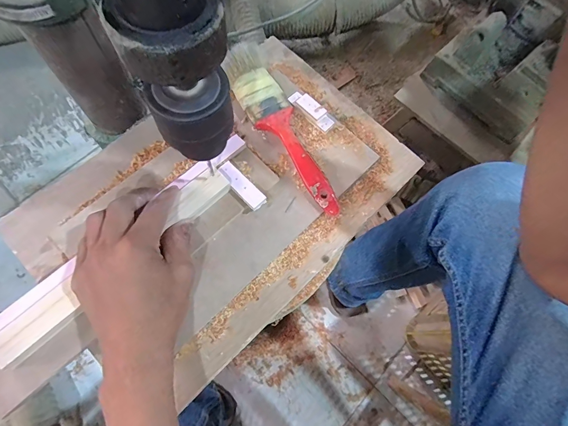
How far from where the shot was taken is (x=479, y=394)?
0.332m

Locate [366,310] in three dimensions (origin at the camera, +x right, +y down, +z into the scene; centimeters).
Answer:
(19.3, 22.8, 77.9)

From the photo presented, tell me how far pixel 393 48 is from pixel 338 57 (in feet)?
0.601

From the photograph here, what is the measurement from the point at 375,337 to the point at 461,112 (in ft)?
1.709

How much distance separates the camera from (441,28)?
108.0 centimetres

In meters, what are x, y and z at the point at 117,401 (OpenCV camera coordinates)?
(-0.110, 0.126, 0.221)

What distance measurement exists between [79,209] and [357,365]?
649 mm

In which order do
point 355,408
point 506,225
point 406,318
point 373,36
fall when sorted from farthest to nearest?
point 373,36 > point 406,318 > point 355,408 > point 506,225

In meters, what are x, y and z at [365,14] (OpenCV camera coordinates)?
(0.254, -0.619, 1.037)

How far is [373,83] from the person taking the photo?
1.013m

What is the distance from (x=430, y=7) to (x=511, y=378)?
126.2cm

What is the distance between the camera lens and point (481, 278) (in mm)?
326

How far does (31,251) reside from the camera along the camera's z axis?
307mm

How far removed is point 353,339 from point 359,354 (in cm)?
3.4

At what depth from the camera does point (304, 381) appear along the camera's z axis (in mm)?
719

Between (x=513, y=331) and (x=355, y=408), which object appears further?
(x=355, y=408)

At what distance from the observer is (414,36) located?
3.525 ft

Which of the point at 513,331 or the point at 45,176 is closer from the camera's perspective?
the point at 513,331

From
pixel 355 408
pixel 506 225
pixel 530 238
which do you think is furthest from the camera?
pixel 355 408

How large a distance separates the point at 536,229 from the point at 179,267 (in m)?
0.280

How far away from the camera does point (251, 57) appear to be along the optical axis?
0.370m

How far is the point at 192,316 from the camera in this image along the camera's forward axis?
29.6 centimetres

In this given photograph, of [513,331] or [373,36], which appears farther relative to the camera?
[373,36]
